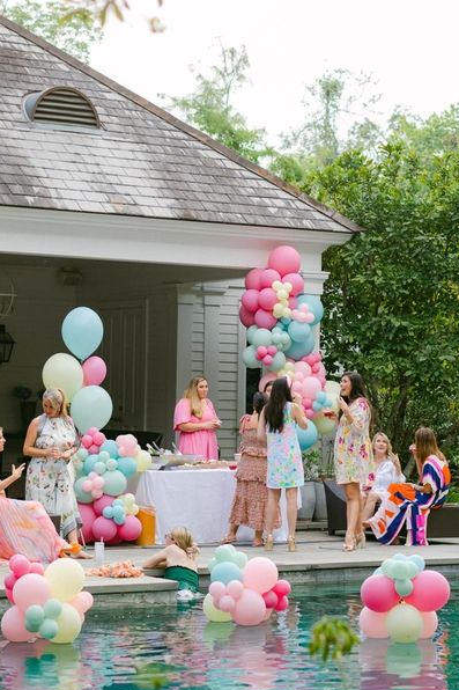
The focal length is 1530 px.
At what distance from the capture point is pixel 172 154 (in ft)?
62.3

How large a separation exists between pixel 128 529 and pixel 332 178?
7031 millimetres

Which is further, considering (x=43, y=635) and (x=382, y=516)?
(x=382, y=516)

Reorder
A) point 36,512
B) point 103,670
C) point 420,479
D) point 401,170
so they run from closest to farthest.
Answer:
point 103,670 < point 36,512 < point 420,479 < point 401,170

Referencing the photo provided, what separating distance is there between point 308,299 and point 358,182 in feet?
10.4

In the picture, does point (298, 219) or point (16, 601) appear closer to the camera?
point (16, 601)

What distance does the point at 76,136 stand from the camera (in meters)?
18.3

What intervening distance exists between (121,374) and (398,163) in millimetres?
5109

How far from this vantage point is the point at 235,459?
18.9m

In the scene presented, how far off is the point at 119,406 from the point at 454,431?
493 cm

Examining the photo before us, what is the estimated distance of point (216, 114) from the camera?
156 feet

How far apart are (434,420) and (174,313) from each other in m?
3.92

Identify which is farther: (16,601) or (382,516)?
(382,516)

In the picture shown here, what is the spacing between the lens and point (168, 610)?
12.2 m

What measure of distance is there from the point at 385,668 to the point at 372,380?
11477 millimetres

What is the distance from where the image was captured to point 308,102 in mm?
53006

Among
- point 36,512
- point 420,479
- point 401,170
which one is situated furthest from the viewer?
point 401,170

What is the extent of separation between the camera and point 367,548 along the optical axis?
53.5ft

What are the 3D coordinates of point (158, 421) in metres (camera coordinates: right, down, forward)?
(-1.00, 1.09, 21.78)

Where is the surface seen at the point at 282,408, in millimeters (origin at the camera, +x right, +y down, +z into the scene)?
(529, 625, 15311)

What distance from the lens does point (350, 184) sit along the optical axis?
2068cm

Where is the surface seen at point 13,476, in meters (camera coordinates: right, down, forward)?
(-1.93, 1.17, 13.77)

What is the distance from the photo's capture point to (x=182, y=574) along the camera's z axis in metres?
12.9
